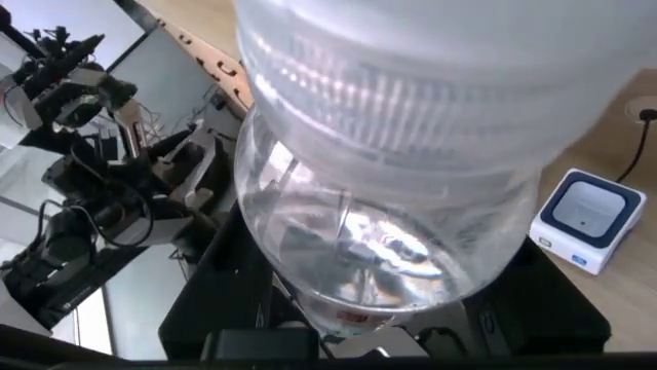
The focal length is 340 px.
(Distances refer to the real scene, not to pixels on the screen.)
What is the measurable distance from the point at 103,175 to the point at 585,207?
2.276 feet

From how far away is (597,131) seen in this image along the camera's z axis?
554 mm

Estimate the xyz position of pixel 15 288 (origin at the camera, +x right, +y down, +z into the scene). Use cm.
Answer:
(-47.0, 15.8, 49.9)

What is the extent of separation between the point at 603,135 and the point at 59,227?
0.869 m

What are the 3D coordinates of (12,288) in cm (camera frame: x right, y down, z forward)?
(-47.4, 15.7, 49.8)

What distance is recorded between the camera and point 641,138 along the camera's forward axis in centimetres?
52.0

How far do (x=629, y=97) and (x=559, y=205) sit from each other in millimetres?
263

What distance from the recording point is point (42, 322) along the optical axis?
1.718ft

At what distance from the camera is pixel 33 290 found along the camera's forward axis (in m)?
0.507

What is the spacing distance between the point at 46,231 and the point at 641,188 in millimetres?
888

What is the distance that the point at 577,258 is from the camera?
453 millimetres

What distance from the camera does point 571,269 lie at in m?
0.472

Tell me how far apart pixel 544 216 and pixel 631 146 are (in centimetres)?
20.3

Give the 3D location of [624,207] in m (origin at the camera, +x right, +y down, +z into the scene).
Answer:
(0.398, 0.032, 0.446)

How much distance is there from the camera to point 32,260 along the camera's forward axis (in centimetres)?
49.5

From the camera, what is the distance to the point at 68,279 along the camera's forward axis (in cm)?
51.6

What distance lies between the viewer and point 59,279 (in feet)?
1.683

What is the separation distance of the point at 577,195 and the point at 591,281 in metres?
0.119
